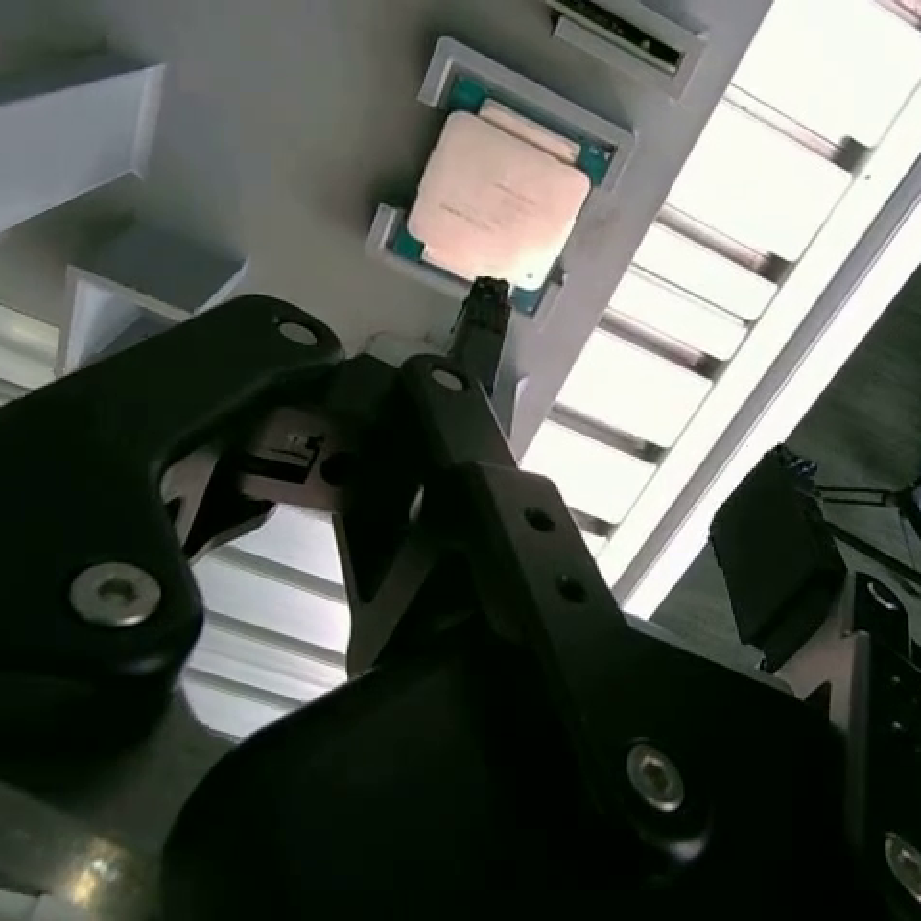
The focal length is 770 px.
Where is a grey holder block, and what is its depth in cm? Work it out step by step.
Location: (54, 133)
Opposite edges: (44, 70), (72, 197)
Span in the image = sqrt((72 - 44)^2 + (197 - 70)^2) = 130 px
True span ≈ 3.1 cm
Depth = focal length * true span / span in the image = 770 * 3.1 / 130 = 18.4 cm
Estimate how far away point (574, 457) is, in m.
0.286
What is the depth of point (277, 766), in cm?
5.7
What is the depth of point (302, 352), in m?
0.101
